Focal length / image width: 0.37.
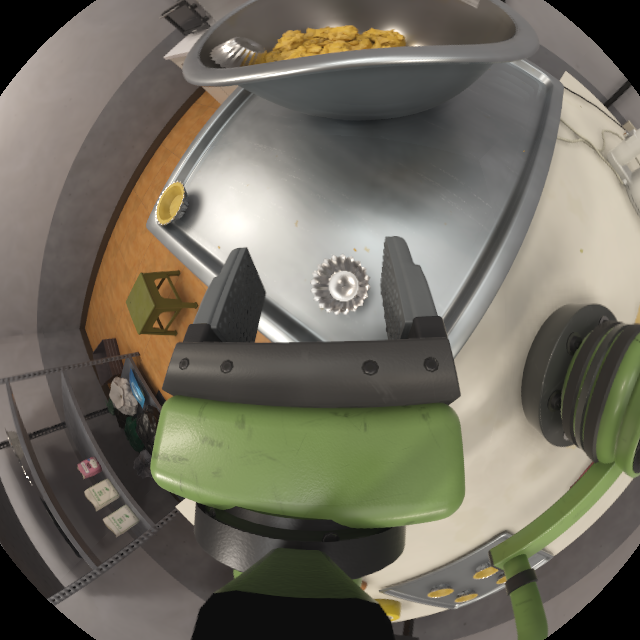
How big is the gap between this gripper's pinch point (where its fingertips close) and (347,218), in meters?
0.101

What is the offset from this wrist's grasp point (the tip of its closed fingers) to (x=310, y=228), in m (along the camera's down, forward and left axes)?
(-0.057, 0.084, 0.008)

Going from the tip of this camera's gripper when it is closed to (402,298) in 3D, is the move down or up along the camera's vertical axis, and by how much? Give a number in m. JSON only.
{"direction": "down", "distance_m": 0.022}

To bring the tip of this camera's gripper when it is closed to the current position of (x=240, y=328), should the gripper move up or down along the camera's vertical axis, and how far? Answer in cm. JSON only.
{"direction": "down", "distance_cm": 3.4}

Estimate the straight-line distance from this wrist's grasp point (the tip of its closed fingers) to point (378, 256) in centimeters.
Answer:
9.0

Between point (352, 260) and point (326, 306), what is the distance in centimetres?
4.4

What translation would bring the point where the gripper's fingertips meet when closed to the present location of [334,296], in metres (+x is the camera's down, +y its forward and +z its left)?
(0.009, 0.081, -0.014)

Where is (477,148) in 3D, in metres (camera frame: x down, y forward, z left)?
(-0.176, 0.157, -0.162)

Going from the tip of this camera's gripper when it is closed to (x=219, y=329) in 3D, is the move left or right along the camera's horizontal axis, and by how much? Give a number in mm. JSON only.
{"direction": "left", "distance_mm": 40}

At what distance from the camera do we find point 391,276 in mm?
98

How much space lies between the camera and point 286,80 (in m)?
0.098

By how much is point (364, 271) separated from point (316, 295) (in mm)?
45

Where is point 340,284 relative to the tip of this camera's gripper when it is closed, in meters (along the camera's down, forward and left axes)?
(-0.002, 0.078, -0.019)

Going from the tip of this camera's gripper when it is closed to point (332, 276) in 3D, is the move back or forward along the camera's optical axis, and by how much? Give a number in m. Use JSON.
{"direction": "forward", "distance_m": 0.080}

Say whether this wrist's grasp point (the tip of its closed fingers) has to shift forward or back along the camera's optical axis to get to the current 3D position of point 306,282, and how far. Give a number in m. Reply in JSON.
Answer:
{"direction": "forward", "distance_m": 0.088}

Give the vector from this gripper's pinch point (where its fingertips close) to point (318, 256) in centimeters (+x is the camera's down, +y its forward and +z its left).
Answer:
(-2.9, 8.4, 0.0)

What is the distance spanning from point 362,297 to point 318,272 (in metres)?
0.043

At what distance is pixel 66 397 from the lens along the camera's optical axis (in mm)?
833

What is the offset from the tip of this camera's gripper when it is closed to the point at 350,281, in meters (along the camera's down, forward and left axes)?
(-0.004, 0.076, -0.028)

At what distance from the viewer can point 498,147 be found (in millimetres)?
149
